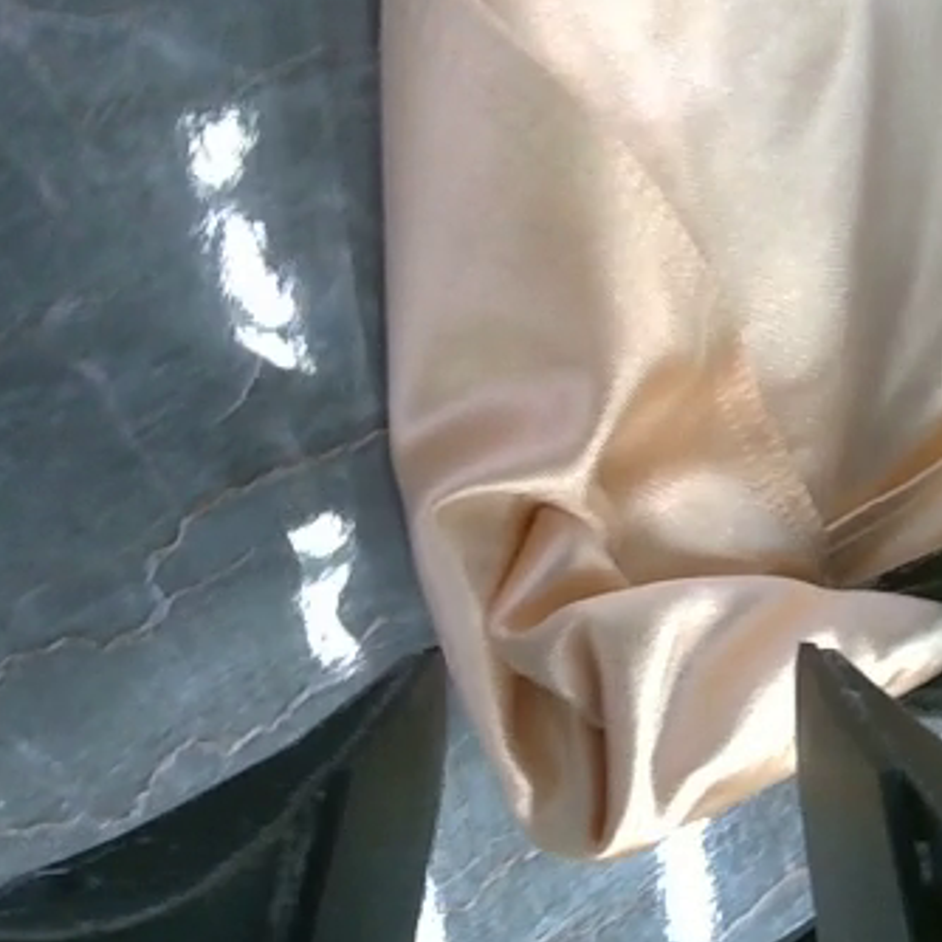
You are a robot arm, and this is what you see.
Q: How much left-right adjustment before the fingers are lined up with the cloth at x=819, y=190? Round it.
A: Right by 4 cm
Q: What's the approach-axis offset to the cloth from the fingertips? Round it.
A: 10 cm
